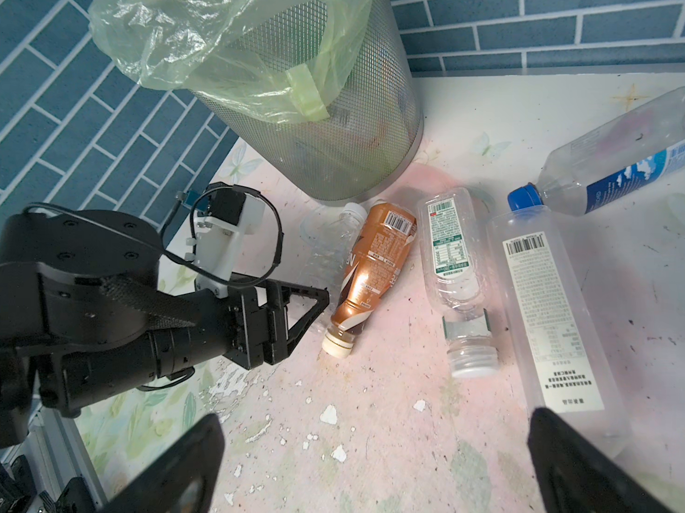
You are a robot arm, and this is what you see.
[request] Turning the picture a quarter turn clockwise, is the frosted bottle near (650, 141) then above or below the blue cap near (523, 197)?
[reply] below
[request] In a top-bottom mirrored copy of this photo, which side shows the blue cap near (523, 197), right or left?
[reply] right
[request] Would cropping away the left half of this picture keep the frosted bottle near (650, 141) in view?
[reply] yes
[request] If this photo were turned upside down, which would then appear lower in it: the brown bottle near (381, 247) or the frosted bottle near (650, 141)?
[reply] the frosted bottle
